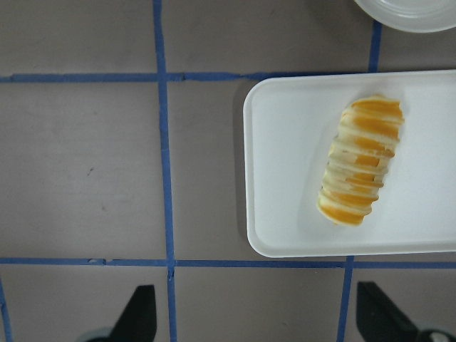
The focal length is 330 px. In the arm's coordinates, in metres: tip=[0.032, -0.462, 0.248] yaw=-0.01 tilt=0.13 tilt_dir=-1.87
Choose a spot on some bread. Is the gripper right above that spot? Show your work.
Bread: pixel (361, 151)
Going straight down, the gripper lands at: (247, 175)
Gap right in the image ≈ 0.120 m
Gap up in the image ≈ 0.034 m
Image right, in the arm's axes = (cos(yaw), sin(yaw)) = (cos(-0.01), sin(-0.01)) = (1.000, -0.010)
Image up, in the arm's axes = (-sin(yaw), cos(yaw)) = (0.010, 1.000)
Move = gap right × image right + gap up × image up = 0.120 × (1.000, -0.010) + 0.034 × (0.010, 1.000) = (0.120, 0.033) m
New position = tip + move = (0.032, -0.462) + (0.120, 0.033) = (0.152, -0.429) m
Distance to move = √(0.120² + 0.033²) = 0.124 m
Lined up (within 0.02 m)? 0.124 ≥ 0.02, so no
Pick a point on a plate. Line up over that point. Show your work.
Plate: pixel (292, 114)
Going straight down, the gripper lands at: (247, 175)
Gap right in the image ≈ 0.052 m
Gap up in the image ≈ 0.072 m
Image right, in the arm's axes = (cos(yaw), sin(yaw)) = (cos(-0.01), sin(-0.01)) = (1.000, -0.010)
Image up, in the arm's axes = (-sin(yaw), cos(yaw)) = (0.010, 1.000)
Move = gap right × image right + gap up × image up = 0.052 × (1.000, -0.010) + 0.072 × (0.010, 1.000) = (0.053, 0.071) m
New position = tip + move = (0.032, -0.462) + (0.053, 0.071) = (0.085, -0.391) m
Distance to move = √(0.053² + 0.071²) = 0.089 m
Already lined up (within 0.02 m)? 0.089 ≥ 0.02, so no
